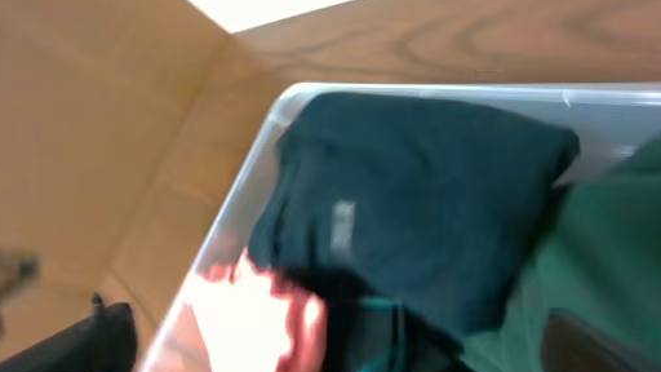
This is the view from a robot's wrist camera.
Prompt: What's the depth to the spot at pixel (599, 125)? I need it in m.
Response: 0.187

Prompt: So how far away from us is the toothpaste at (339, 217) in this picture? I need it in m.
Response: not in the image

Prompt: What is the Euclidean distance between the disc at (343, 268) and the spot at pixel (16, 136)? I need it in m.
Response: not in view

